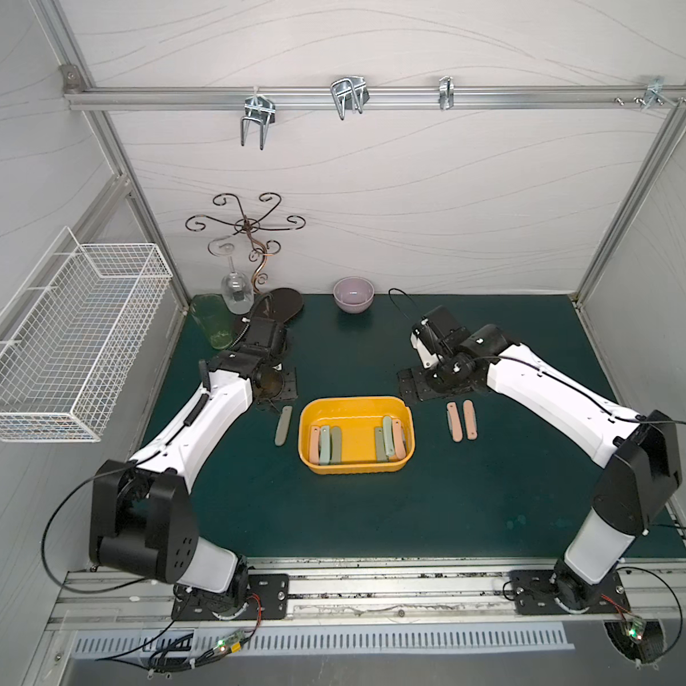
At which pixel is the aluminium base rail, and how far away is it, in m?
(464, 589), 0.768 m
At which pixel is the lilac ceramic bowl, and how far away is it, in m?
(351, 295), 1.207 m
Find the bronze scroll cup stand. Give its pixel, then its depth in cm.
(274, 306), 119.4 cm
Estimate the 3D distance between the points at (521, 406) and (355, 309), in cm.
66.3
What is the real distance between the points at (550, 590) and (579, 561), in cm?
16.7
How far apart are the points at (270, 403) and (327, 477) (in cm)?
23.1
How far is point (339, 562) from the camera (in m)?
0.811
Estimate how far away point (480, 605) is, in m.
0.744
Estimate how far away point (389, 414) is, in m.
0.984
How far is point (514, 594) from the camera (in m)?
0.753
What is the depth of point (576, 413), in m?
0.490
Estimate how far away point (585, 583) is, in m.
0.639
